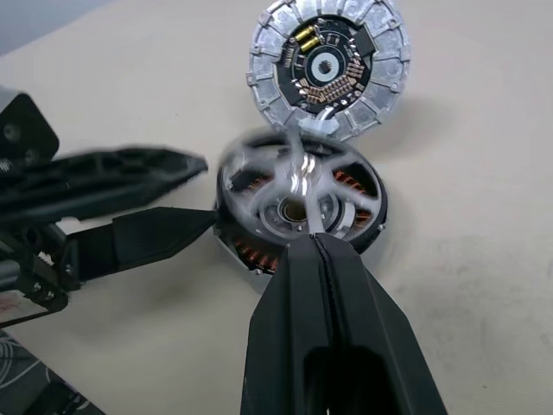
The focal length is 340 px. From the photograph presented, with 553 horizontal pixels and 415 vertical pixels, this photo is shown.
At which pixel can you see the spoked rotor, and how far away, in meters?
(295,186), 0.150 meters

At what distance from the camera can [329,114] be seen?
7.83 inches

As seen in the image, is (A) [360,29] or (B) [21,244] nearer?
(B) [21,244]

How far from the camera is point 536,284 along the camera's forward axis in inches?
6.20

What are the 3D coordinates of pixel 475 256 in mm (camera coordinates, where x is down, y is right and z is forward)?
(24, 103, 171)

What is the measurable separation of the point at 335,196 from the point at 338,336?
0.321 ft

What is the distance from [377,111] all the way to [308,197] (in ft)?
0.265

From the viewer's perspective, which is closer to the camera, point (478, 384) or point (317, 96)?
point (478, 384)

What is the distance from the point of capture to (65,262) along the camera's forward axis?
0.141 m

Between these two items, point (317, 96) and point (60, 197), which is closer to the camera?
point (60, 197)

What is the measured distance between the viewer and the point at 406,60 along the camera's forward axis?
0.180m

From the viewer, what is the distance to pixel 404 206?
0.201 metres

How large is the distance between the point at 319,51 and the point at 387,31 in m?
0.037

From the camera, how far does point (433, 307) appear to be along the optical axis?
0.521ft

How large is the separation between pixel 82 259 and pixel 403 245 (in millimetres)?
158

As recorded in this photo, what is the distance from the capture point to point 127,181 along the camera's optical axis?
0.128m

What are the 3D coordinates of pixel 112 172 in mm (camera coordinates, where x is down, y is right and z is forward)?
(-13, -60, 128)

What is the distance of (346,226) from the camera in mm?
151
